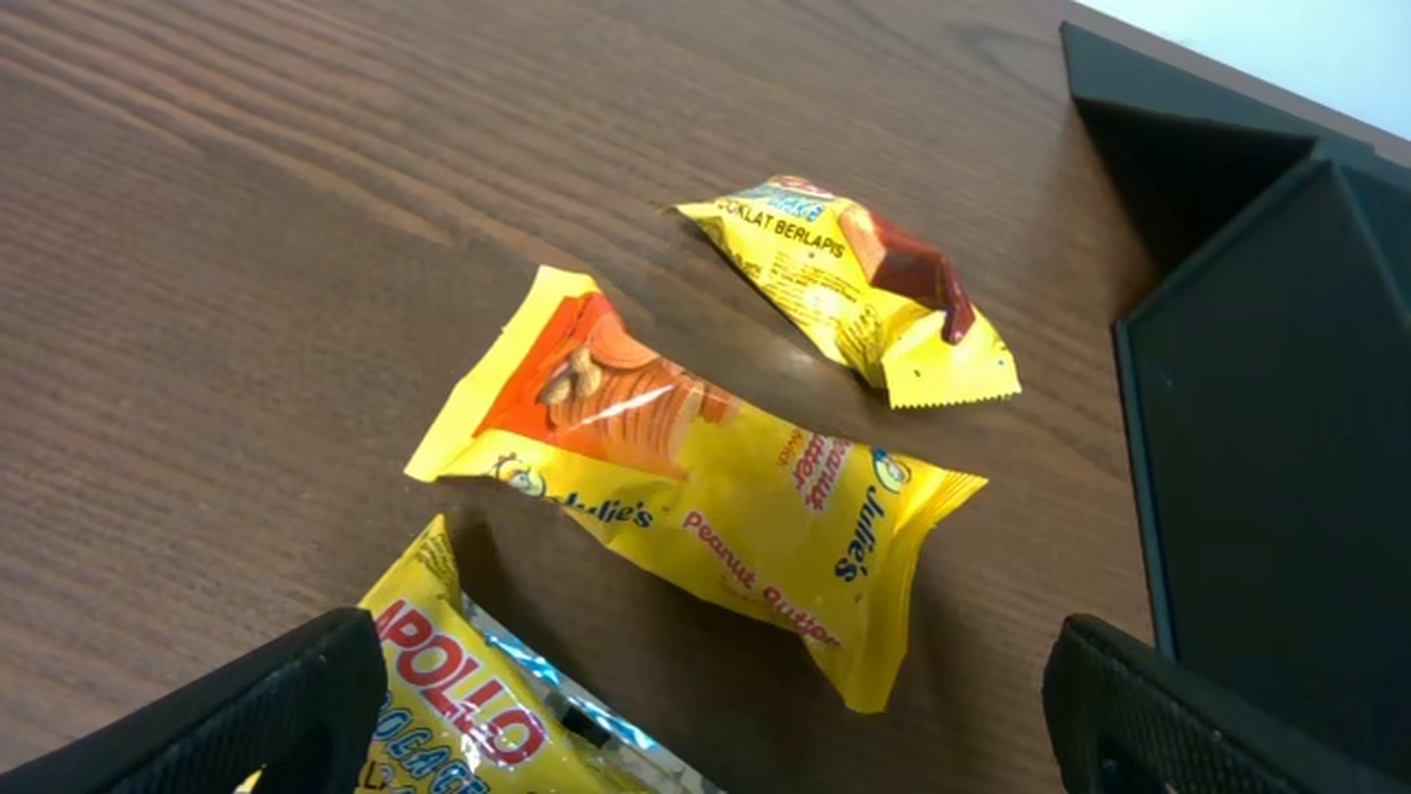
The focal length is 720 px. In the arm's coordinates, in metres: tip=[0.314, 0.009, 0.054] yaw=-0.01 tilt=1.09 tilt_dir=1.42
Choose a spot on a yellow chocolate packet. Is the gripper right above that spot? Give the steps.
Yellow chocolate packet: at (847, 261)
Spot straight below the gripper: (624, 735)
Error right in the picture: about 0.050 m
Error up in the picture: about 0.122 m
Picture right, in the arm's axes = (cos(yaw), sin(yaw)) = (cos(-0.01), sin(-0.01)) = (1.000, -0.010)
Picture up, in the arm's axes = (-sin(yaw), cos(yaw)) = (0.010, 1.000)
Move = error right * picture right + error up * picture up = 0.050 * (1.000, -0.010) + 0.122 * (0.010, 1.000) = (0.051, 0.121) m
Goal = tip + move = (0.314, 0.009) + (0.051, 0.121) = (0.365, 0.130) m
Length of the move = sqrt(0.051^2 + 0.121^2) = 0.131 m
Lined up (within 0.02 m)? 0.131 >= 0.02, so no
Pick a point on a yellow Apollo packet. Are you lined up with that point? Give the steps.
Yellow Apollo packet: at (497, 706)
Spot straight below the gripper: (624, 735)
Error right in the picture: about -0.026 m
Error up in the picture: about -0.002 m
Picture right, in the arm's axes = (cos(yaw), sin(yaw)) = (cos(-0.01), sin(-0.01)) = (1.000, -0.010)
Picture up, in the arm's axes = (-sin(yaw), cos(yaw)) = (0.010, 1.000)
Move = error right * picture right + error up * picture up = -0.026 * (1.000, -0.010) + (-0.002) * (0.010, 1.000) = (-0.026, -0.002) m
Goal = tip + move = (0.314, 0.009) + (-0.026, -0.002) = (0.288, 0.007) m
Length of the move = sqrt((-0.026)^2 + (-0.002)^2) = 0.026 m
Lined up (within 0.02 m)? 0.026 >= 0.02, so no
